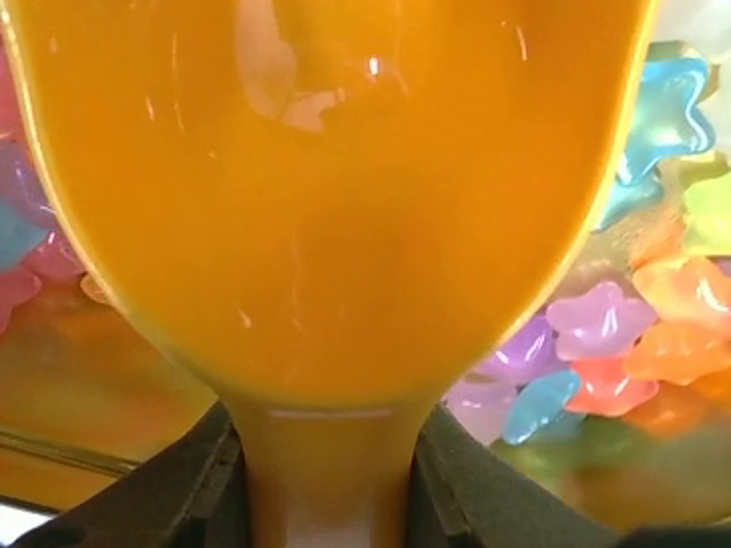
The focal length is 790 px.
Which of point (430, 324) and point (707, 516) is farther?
point (707, 516)

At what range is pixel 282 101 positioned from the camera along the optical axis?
0.285ft

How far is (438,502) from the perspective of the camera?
0.09 m

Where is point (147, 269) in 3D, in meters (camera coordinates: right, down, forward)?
(-0.025, 0.000, 0.090)

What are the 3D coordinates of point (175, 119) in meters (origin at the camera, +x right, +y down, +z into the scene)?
(-0.021, -0.017, 0.087)

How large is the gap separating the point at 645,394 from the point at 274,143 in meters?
0.12

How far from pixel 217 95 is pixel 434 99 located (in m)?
0.02

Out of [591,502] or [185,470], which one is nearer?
[185,470]

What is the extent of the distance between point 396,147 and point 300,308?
0.070 feet

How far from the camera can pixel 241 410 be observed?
95 millimetres

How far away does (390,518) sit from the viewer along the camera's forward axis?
0.338ft

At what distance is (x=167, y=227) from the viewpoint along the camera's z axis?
0.09m

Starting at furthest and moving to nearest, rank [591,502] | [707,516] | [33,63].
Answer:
1. [591,502]
2. [707,516]
3. [33,63]

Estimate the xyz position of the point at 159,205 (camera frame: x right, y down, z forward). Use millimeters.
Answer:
(-23, -8, 89)

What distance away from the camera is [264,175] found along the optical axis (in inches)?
3.50

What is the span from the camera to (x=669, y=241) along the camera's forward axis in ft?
0.46

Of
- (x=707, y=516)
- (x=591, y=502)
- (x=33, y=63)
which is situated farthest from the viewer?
(x=591, y=502)

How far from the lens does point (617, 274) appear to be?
0.15 m

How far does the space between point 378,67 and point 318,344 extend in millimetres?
32

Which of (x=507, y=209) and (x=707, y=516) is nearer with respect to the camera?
(x=507, y=209)

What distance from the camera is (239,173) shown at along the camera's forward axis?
8.9 centimetres
